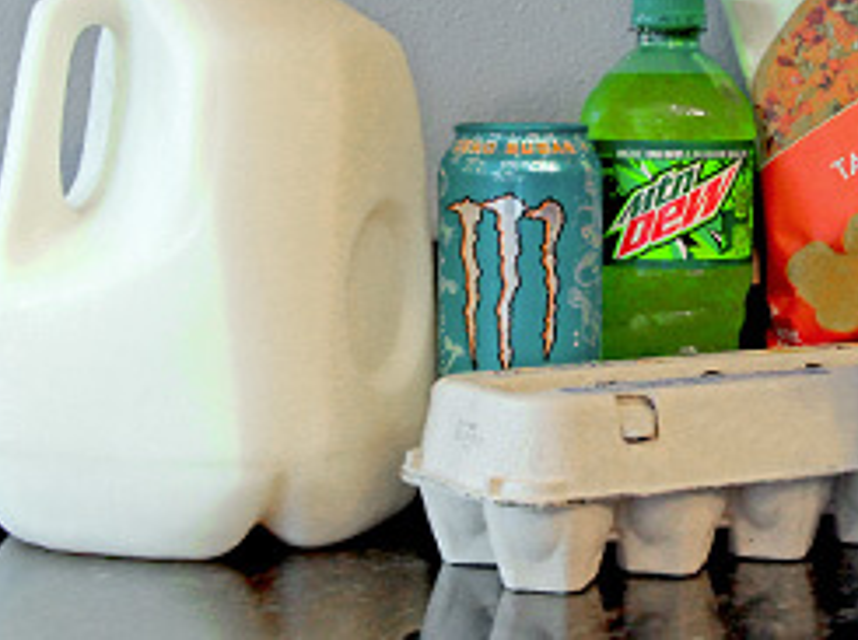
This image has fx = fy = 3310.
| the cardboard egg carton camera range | 1.3 m |
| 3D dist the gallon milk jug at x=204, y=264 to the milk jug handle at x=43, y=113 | 0.1 m |
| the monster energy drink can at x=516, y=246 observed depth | 1.4 m |
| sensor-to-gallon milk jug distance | 1.3 m |
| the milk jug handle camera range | 1.4 m |
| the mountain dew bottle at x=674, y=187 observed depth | 1.4 m |
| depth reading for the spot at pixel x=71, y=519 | 1.4 m |
